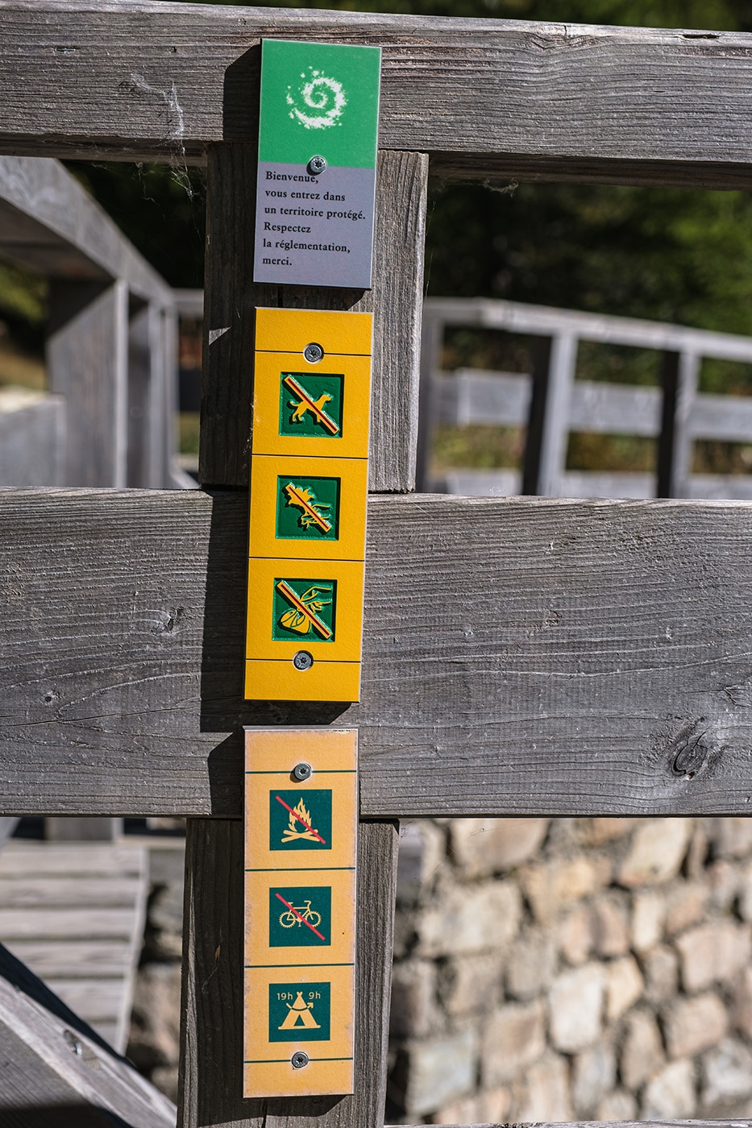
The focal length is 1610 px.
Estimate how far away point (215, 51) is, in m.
1.015
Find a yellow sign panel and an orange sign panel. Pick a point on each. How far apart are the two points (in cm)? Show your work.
Yellow sign panel: pixel (306, 505), depth: about 103.7 cm
Orange sign panel: pixel (298, 910), depth: about 105.5 cm
Gap in the image plane: about 26.4 cm
Depth gap = 105.5 - 103.7 = 1.8 cm
Straight-line distance = sqrt(gap in the image plane^2 + depth gap^2) = sqrt(26.4^2 + 1.8^2) = 26.5 cm
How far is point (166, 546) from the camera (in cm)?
104.5
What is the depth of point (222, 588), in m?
1.046
